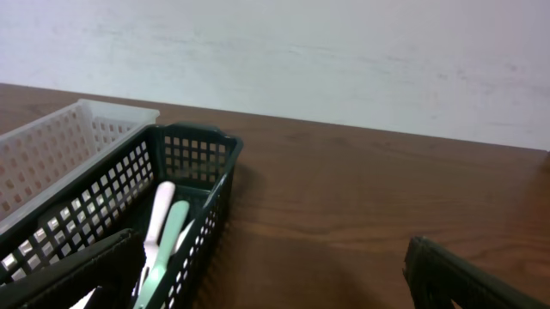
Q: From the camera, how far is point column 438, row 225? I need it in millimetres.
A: 374 millimetres
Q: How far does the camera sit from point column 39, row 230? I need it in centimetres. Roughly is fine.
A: 23 centimetres
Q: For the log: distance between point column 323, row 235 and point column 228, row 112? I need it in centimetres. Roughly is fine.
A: 39 centimetres
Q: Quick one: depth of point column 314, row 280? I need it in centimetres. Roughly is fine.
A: 28 centimetres
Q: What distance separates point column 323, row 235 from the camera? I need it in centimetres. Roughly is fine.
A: 34 centimetres
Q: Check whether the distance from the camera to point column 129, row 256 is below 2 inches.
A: no
